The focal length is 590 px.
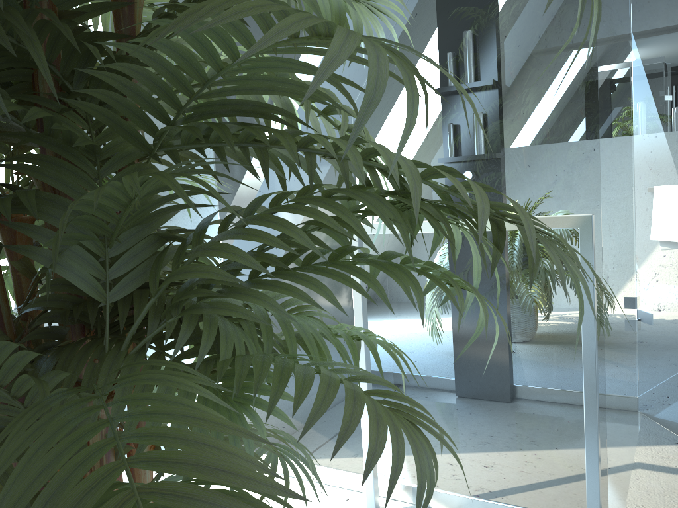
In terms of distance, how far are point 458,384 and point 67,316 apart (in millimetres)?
1291

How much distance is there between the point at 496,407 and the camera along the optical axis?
5.29ft

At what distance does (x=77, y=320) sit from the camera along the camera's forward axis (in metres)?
0.59

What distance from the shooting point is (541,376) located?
1.54m

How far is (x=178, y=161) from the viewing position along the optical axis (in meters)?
0.56

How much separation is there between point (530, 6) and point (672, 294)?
122 centimetres

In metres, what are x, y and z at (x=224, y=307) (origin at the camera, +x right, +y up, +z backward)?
(-0.10, -0.04, -0.49)

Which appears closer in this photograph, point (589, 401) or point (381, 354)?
point (589, 401)

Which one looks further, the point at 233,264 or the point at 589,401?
the point at 589,401

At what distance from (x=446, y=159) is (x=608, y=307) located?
3.95 ft

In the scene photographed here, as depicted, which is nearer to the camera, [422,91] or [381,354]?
[422,91]

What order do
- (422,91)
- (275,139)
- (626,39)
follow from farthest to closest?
(626,39) → (422,91) → (275,139)

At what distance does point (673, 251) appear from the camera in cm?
207

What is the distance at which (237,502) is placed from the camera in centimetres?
30

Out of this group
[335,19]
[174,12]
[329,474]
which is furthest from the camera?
[329,474]

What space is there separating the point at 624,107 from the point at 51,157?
2.26m

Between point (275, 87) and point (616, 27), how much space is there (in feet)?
7.25

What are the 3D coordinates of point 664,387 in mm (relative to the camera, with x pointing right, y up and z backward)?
(1206, -497, -2176)

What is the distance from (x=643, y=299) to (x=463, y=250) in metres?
1.08

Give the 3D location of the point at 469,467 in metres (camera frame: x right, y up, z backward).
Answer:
(0.37, -0.61, -1.67)

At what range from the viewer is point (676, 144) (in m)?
2.01

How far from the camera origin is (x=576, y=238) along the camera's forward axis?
146cm

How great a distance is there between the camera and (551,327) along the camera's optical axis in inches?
59.5
